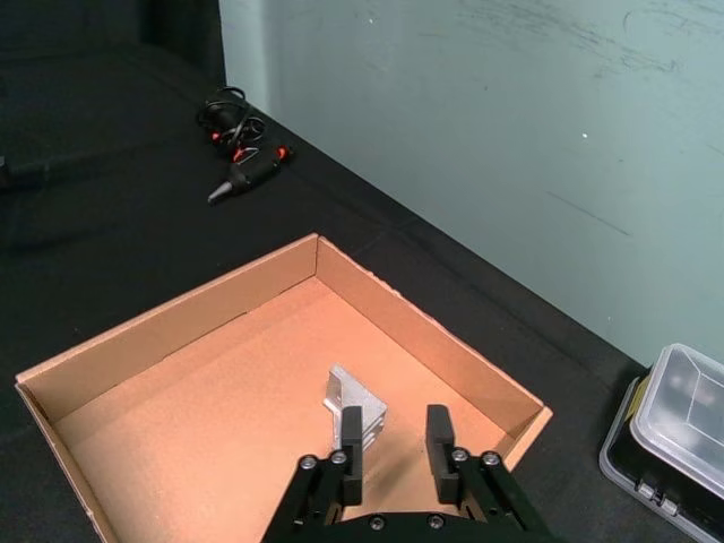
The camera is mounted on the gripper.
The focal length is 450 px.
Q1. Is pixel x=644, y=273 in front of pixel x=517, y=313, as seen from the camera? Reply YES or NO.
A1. NO

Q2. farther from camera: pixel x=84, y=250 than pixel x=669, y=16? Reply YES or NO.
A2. NO

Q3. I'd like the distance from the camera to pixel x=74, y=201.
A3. 39.3 cm

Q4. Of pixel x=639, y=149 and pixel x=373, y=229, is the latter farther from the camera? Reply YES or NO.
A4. NO

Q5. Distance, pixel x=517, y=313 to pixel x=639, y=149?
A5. 31.1 cm

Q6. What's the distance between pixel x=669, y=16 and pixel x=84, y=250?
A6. 59.9 cm

